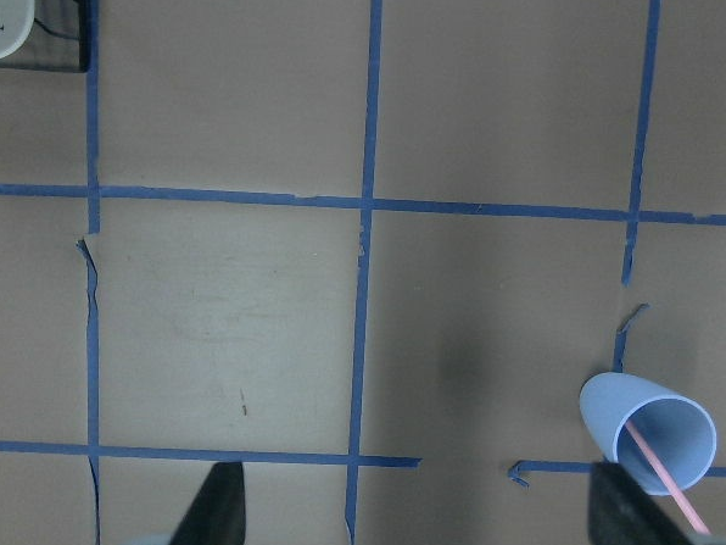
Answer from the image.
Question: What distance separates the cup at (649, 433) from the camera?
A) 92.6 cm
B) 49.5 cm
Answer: B

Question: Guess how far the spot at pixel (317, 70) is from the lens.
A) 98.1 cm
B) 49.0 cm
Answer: B

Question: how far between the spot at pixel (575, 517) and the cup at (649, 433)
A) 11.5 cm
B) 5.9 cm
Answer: A

